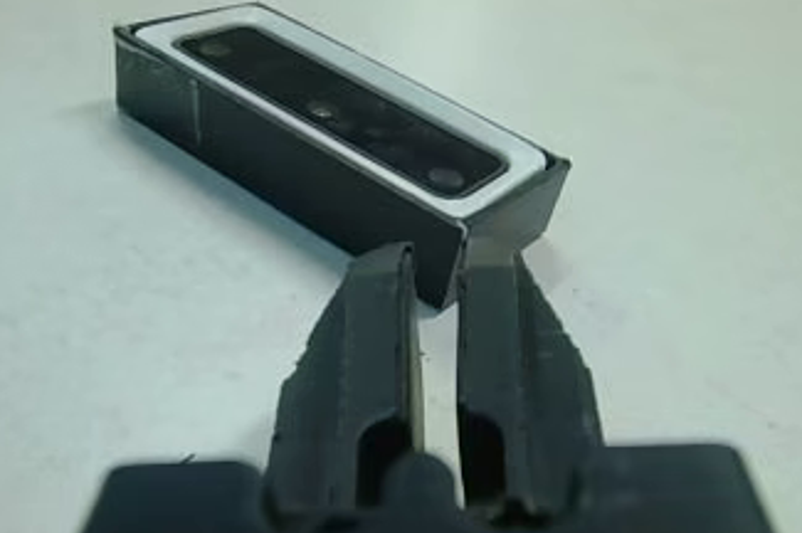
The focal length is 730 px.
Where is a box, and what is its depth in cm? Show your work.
Position in the image: (243, 139)
Endpoints: (114, 32), (525, 247)
Apparent size = √((525 - 114)² + (247 - 32)²) = 464 px
True size ≈ 11.2 cm
Distance from the camera = focal length · true size / apparent size = 730 · 11.2 / 464 = 17.6 cm
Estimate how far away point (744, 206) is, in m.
0.230
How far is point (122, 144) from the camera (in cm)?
17.7
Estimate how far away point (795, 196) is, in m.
0.244
